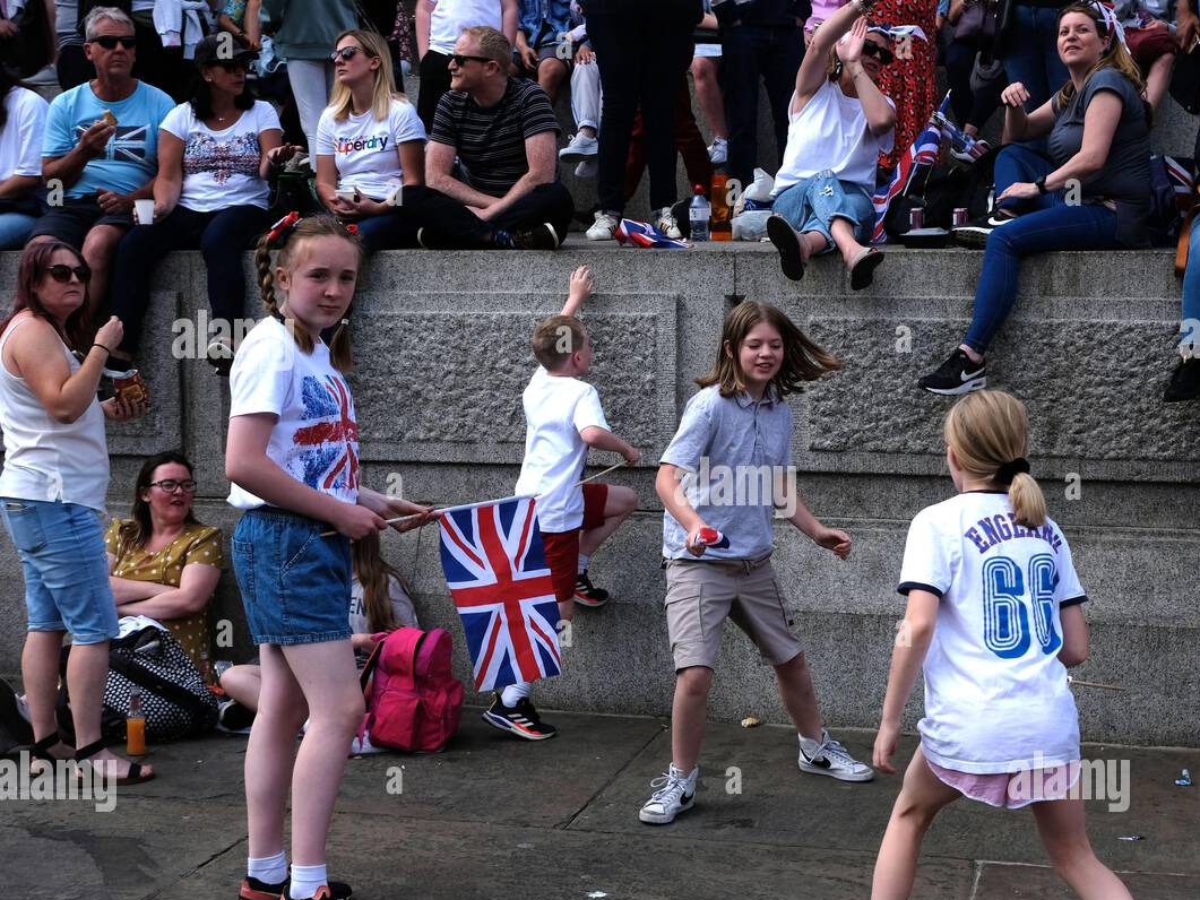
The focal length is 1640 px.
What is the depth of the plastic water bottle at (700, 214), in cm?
860.2
